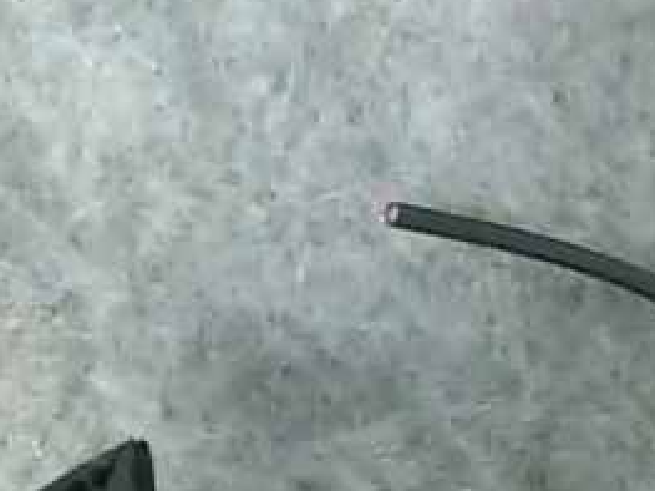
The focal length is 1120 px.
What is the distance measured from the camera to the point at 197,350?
0.505ft

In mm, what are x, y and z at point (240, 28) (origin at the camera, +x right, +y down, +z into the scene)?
(-12, -30, 157)

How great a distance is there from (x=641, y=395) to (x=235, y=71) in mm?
77

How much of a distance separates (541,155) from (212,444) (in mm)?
63

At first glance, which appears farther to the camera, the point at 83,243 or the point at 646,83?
the point at 646,83

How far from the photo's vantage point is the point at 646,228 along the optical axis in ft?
0.559

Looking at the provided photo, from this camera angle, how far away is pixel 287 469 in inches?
6.17

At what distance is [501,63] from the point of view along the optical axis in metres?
0.166

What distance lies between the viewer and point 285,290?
15.7 cm

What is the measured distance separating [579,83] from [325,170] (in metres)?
0.040

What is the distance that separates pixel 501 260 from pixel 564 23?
3.6 centimetres

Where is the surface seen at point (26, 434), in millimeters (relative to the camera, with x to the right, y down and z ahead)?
(-41, 26, 148)

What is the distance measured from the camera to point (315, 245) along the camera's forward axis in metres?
0.158

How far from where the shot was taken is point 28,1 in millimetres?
150

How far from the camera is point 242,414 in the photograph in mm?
155
